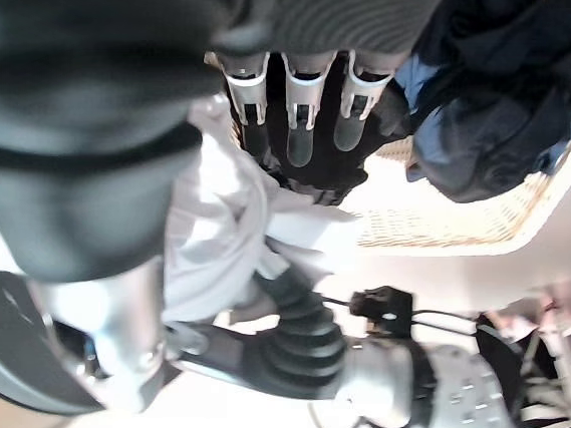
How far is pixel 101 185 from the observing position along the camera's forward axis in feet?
0.20

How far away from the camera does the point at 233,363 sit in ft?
0.63

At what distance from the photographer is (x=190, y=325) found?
17.9 centimetres

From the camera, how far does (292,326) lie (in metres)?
0.20

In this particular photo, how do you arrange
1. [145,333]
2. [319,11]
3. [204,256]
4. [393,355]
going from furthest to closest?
[393,355]
[204,256]
[145,333]
[319,11]

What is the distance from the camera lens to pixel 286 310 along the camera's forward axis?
0.20 metres

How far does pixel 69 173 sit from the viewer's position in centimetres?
5.7

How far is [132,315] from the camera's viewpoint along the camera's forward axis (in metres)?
0.10

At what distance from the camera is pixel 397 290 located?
303mm

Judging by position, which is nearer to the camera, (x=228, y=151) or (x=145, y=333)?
(x=145, y=333)

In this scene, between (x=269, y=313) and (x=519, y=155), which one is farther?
(x=519, y=155)

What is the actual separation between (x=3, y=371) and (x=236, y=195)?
23.6cm

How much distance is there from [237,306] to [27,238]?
0.473 feet

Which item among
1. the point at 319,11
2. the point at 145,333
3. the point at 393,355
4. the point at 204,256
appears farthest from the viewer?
the point at 393,355

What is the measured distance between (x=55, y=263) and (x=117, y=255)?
0.52 inches

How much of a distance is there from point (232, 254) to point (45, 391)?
221 millimetres

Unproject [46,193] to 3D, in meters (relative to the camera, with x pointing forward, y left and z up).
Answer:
(0.058, 0.046, 0.004)

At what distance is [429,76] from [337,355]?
270 millimetres

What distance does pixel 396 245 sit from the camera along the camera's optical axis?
52.5 centimetres

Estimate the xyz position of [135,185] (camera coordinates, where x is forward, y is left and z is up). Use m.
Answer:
(0.066, 0.032, 0.006)

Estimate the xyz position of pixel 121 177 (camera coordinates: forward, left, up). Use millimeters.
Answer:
(62, 33, 7)

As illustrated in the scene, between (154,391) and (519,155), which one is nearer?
(154,391)

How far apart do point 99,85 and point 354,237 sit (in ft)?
0.58
